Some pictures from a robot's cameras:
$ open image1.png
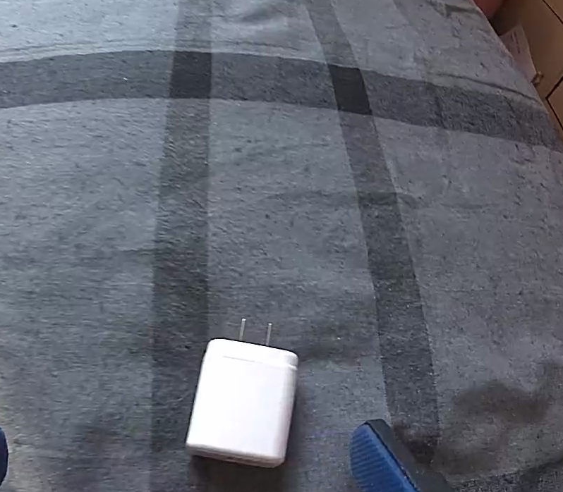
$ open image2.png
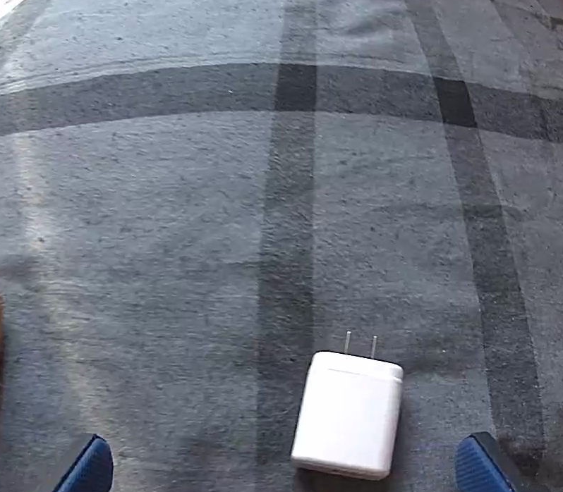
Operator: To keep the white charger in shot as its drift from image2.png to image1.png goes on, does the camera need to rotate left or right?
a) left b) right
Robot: a) left
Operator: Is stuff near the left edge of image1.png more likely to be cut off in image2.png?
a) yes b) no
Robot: b) no
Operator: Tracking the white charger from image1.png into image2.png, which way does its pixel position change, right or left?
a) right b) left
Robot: a) right
